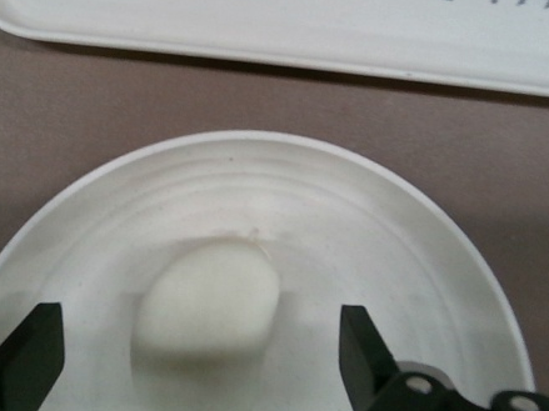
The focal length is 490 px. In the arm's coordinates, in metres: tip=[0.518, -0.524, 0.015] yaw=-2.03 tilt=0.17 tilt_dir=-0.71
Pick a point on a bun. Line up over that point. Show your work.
Bun: pixel (205, 300)
Spot straight below the gripper: (201, 328)
Error right in the image ≈ 0.002 m
Error up in the image ≈ 0.010 m
Image right, in the arm's axes = (cos(yaw), sin(yaw)) = (cos(-2.03), sin(-2.03)) = (-0.443, -0.896)
Image up, in the arm's axes = (-sin(yaw), cos(yaw)) = (0.896, -0.443)
Move = error right × image right + error up × image up = 0.002 × (-0.443, -0.896) + 0.010 × (0.896, -0.443) = (0.008, -0.006) m
Target = tip + move = (0.518, -0.524) + (0.008, -0.006) = (0.526, -0.530) m
Length of the move = √(0.008² + (-0.006)²) = 0.010 m
Lined up before the move (within 0.02 m)? 0.010 < 0.02, so yes
